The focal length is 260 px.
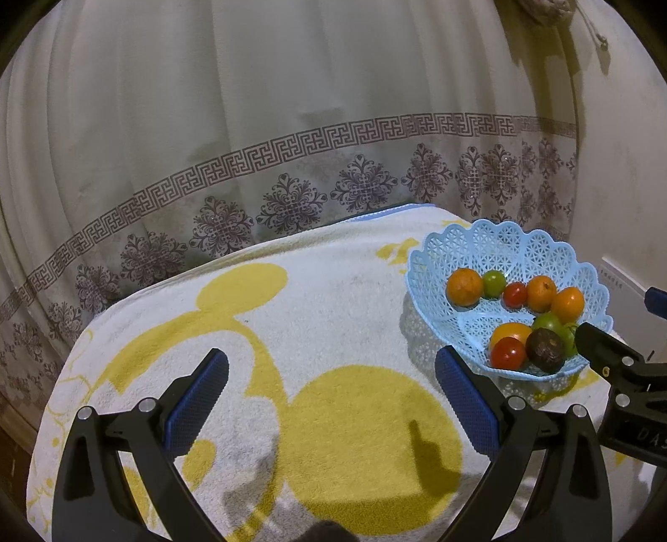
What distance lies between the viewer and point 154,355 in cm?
27.0

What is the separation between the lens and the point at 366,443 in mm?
162

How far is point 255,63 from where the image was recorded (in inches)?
13.23

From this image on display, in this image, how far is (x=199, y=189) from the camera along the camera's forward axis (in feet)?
1.411

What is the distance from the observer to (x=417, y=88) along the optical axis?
426mm

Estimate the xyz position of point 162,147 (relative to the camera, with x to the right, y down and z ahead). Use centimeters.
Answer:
(-31.0, -22.7, 35.6)

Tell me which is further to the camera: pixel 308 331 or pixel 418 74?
pixel 418 74

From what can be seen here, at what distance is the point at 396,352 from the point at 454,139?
458mm

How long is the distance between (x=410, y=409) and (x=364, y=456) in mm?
52

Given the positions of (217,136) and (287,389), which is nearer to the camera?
(287,389)

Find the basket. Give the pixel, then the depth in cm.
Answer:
[435,259], 26.6 cm

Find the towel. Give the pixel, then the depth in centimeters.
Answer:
(334, 301), 30.2 centimeters

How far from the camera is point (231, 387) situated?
0.226m

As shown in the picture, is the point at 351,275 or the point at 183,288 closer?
the point at 351,275

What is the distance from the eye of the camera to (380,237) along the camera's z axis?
15.01 inches

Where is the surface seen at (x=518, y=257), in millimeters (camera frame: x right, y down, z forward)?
(223, -17, 255)

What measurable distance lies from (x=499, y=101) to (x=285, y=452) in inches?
26.75

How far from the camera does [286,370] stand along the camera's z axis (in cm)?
23.7

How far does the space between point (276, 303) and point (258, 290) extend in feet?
0.169
